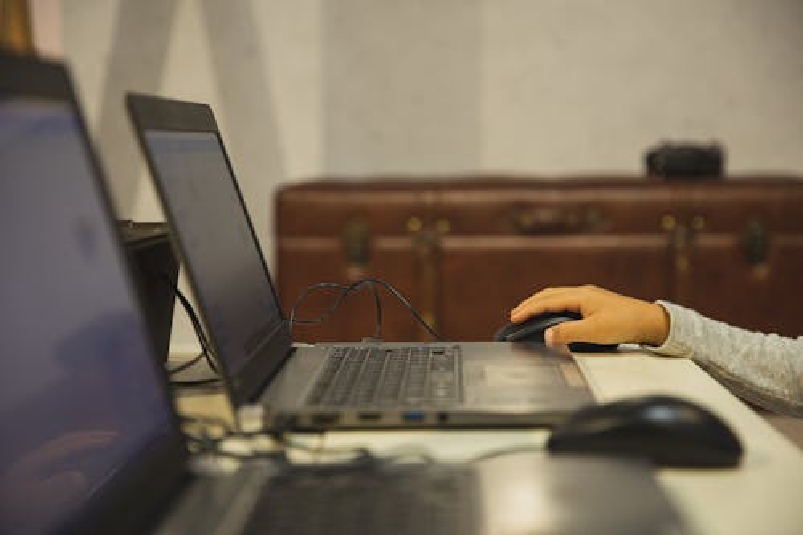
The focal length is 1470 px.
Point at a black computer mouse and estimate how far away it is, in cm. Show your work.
Pixel: (649, 432)
Edges: (556, 426), (737, 439)
Apparent size = sqrt((737 - 556)^2 + (439 - 426)^2) = 181 px
True size: about 11.0 cm
Depth = focal length * true size / apparent size = 1470 * 11.0 / 181 = 89.3 cm
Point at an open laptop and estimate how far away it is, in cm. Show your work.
Pixel: (323, 365)
Edges: (127, 102), (551, 423)
Apparent size = sqrt((551 - 127)^2 + (423 - 102)^2) = 532 px
True size: about 37.3 cm
Depth = focal length * true size / apparent size = 1470 * 37.3 / 532 = 103.1 cm
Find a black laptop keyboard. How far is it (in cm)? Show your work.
Pixel: (389, 376)
Edges: (315, 383), (458, 371)
Apparent size = sqrt((458 - 315)^2 + (383 - 371)^2) = 144 px
True size: about 10.4 cm
Depth = focal length * true size / apparent size = 1470 * 10.4 / 144 = 106.2 cm
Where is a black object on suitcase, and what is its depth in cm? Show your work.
Pixel: (686, 161)
Edges: (644, 161), (723, 161)
Apparent size = 723 - 644 = 79 px
True size: about 10.9 cm
Depth = focal length * true size / apparent size = 1470 * 10.9 / 79 = 202.8 cm
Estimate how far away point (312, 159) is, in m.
2.356
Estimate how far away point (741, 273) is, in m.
1.938
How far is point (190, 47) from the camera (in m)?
2.343
